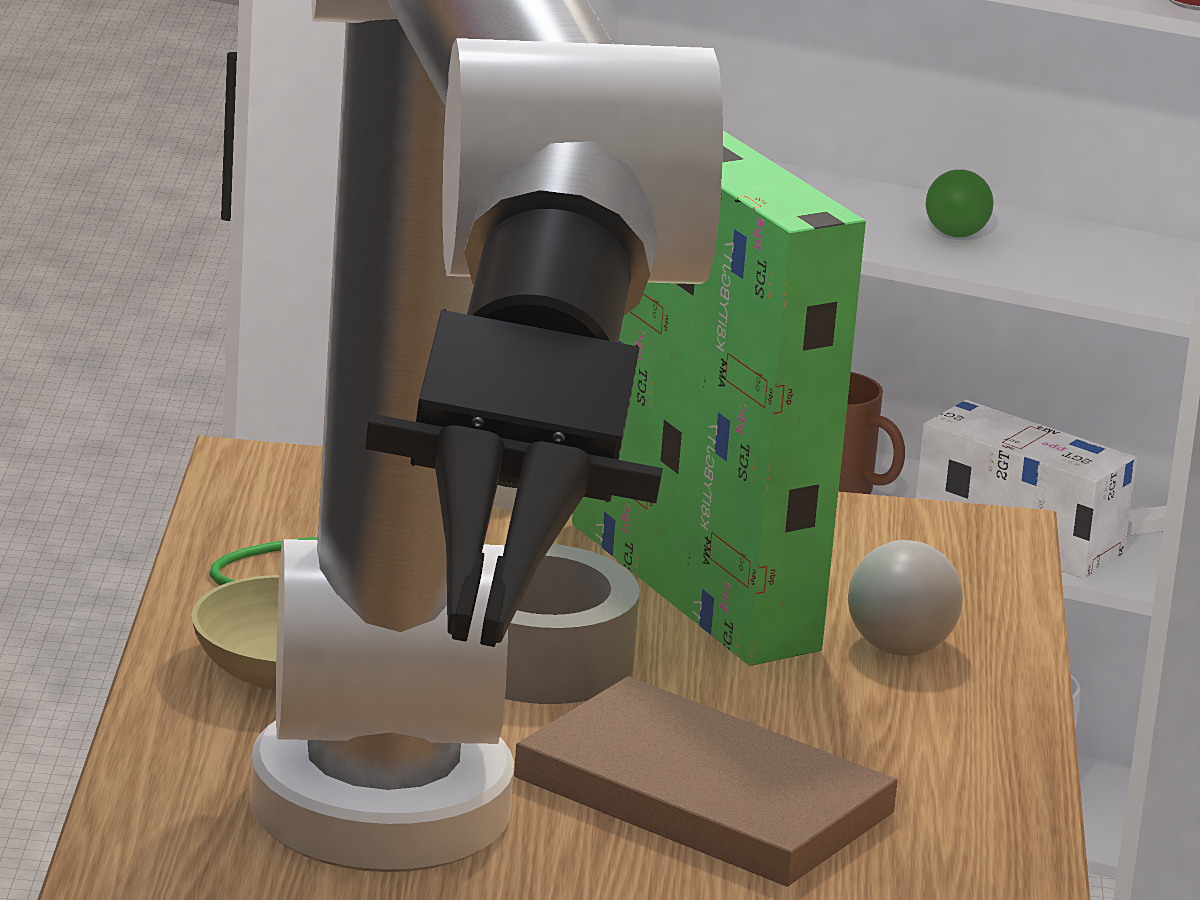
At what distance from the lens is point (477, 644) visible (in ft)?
7.43

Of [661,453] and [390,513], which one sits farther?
[661,453]

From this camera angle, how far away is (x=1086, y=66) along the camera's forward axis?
3704mm

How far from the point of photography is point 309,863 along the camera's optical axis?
90.49 inches

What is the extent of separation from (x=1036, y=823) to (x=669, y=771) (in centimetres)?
20.3

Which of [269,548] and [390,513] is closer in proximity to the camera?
[390,513]

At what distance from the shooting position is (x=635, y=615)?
250.2cm

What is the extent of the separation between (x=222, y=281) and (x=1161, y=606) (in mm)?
1799

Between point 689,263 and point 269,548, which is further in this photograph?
point 269,548

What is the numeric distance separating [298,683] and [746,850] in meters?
0.26

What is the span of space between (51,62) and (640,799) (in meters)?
3.24

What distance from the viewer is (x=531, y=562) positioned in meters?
1.78

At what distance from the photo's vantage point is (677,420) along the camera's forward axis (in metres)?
2.56

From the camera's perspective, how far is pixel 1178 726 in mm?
3358

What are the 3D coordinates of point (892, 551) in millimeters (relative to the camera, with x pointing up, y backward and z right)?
(-58, -2542, 168)

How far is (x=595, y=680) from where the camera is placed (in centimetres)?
248.4

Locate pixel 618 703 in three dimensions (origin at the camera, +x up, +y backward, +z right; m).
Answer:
(-0.140, -2.439, 0.010)
